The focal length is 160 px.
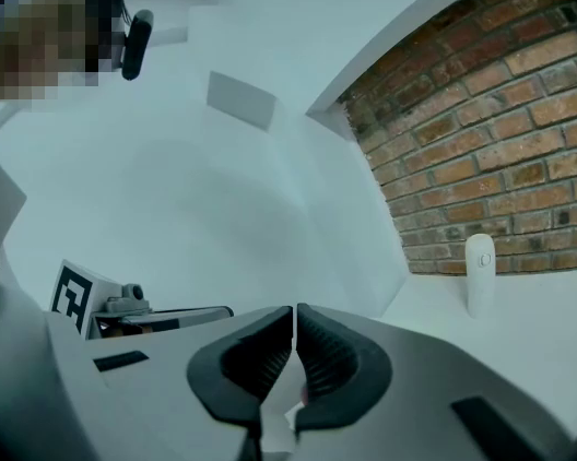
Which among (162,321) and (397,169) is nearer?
(162,321)

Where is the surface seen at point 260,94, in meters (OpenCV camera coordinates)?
(-0.090, -0.424, 0.421)

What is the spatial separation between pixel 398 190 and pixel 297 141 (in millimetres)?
365

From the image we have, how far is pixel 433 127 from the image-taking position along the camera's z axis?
0.304m

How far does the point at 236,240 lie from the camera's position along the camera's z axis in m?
0.502

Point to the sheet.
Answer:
[280,423]

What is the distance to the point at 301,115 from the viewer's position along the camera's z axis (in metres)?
0.452

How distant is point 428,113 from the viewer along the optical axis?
29.3 centimetres

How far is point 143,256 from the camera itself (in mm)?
382

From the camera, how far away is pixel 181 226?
436 millimetres

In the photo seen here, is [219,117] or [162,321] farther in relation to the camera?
[219,117]

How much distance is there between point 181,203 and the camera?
44.1cm

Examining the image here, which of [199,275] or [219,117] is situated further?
[219,117]

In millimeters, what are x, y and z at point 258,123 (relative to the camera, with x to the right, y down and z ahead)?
(-113, -394, 540)

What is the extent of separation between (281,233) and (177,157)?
422mm

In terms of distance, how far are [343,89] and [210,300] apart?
0.758m

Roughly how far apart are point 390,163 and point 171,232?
0.708 m

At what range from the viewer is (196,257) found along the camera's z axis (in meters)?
0.449
